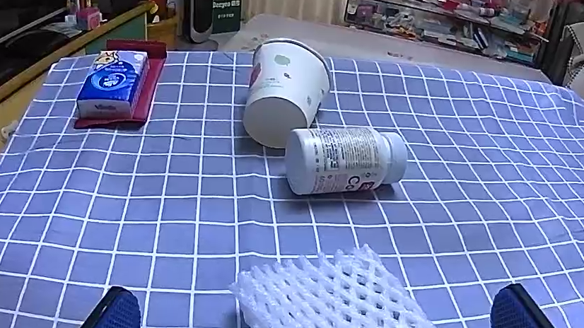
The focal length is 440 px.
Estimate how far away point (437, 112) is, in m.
0.452
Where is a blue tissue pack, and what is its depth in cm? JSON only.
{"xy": [111, 88], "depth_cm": 35.7}
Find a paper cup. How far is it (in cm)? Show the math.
Location: (288, 72)
Endpoints: (250, 88), (322, 100)
Size in pixels = sqrt((322 - 250)^2 + (100 - 88)^2) = 73 px
Physical size: about 6.1 cm
Depth = focal length * physical size / size in pixels = 440 * 6.1 / 73 = 36.8 cm
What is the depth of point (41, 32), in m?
1.451
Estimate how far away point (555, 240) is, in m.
0.304
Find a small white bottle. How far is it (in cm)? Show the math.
Location: (323, 158)
Endpoints: (344, 127), (346, 191)
Size in pixels = sqrt((346 - 344)^2 + (191 - 127)^2) = 64 px
Physical size: about 4.5 cm
Depth = focal length * physical size / size in pixels = 440 * 4.5 / 64 = 30.9 cm
